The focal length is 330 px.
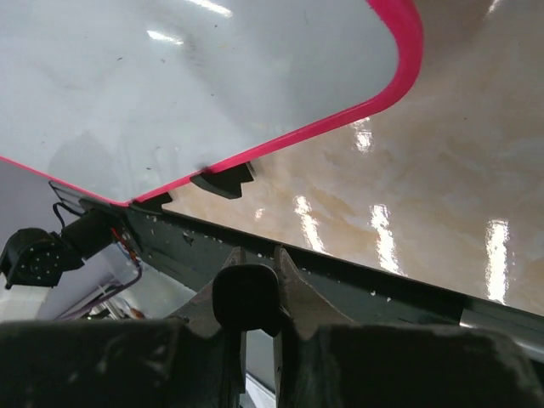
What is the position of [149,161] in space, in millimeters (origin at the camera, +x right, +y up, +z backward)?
(-76, 29, -207)

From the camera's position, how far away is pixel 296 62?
95 mm

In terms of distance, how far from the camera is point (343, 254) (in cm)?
20.9

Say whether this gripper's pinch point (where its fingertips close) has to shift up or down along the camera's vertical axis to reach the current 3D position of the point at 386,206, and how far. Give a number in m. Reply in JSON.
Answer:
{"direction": "up", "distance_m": 0.021}

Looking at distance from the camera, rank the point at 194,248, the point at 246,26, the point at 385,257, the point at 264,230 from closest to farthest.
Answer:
the point at 246,26 → the point at 385,257 → the point at 264,230 → the point at 194,248

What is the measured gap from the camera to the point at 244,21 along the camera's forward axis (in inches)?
3.39

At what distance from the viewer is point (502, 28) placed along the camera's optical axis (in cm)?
9.6

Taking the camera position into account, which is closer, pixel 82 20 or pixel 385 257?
pixel 82 20

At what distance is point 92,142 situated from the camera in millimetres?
201

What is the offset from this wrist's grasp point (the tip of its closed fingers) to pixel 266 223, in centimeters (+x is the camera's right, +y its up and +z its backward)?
(0.0, 0.8, -9.8)

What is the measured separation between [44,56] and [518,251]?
202 millimetres

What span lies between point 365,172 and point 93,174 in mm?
219

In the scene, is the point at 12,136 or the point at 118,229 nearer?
the point at 12,136

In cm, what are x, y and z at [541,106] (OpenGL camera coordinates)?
(8.3, 3.1, -10.2)

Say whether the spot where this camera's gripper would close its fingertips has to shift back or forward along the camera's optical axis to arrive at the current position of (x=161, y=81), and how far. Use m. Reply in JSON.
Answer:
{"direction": "back", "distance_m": 0.027}

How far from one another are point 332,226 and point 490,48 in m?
0.12

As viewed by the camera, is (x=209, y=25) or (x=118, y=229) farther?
(x=118, y=229)

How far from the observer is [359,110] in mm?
107

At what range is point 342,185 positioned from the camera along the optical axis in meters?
0.17

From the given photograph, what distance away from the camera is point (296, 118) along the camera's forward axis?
0.12m

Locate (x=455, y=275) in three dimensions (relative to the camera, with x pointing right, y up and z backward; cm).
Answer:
(9.0, -3.4, -16.1)

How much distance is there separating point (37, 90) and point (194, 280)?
1.011ft

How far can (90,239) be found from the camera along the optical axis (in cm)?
51.0

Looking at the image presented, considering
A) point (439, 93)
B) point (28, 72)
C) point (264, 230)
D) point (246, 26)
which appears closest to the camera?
point (246, 26)

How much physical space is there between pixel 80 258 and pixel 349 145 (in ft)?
1.60

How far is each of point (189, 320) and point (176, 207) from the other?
0.28 m

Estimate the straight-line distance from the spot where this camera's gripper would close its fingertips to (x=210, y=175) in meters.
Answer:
0.07
